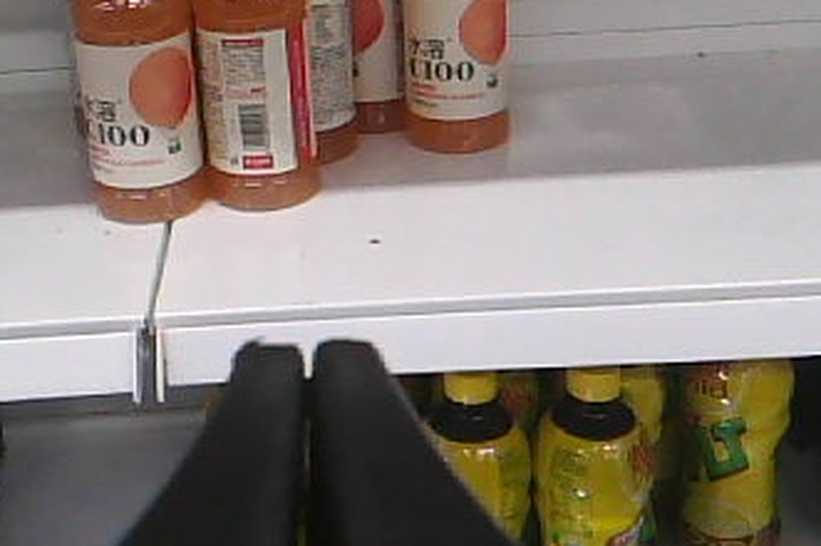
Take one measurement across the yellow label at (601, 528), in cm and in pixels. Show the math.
Actual span ≈ 5.4 cm
Opposite edges: (541, 526), (638, 530)
Span in the image = √((638 − 541)² + (530 − 526)²) = 97 px
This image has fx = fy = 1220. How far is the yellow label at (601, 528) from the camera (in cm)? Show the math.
Distance from the camera = focal length × actual span ÷ span in the image = 1220 × 5.4 ÷ 97 = 67.9 cm
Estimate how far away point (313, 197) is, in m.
0.700
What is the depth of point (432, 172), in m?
0.723
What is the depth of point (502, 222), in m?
0.657
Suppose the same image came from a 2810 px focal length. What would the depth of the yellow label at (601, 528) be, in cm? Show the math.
Distance from the camera = focal length × actual span ÷ span in the image = 2810 × 5.4 ÷ 97 = 156.4 cm
